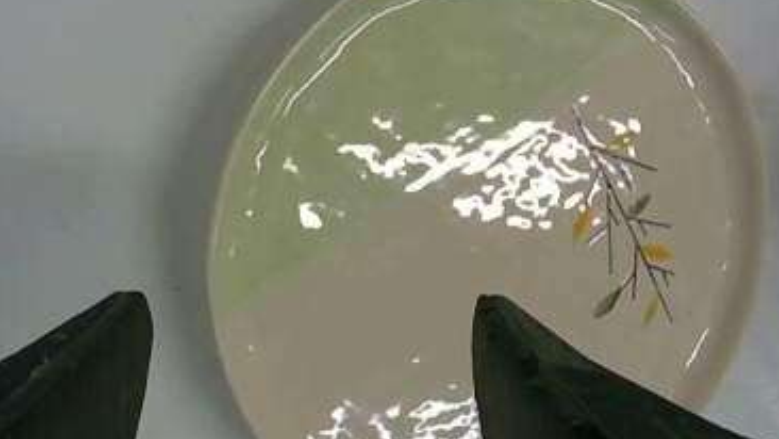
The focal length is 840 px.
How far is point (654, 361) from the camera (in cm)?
31.3
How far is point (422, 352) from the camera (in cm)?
28.7
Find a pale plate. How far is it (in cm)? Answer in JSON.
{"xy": [511, 118], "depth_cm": 27.9}
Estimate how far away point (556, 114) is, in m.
0.284
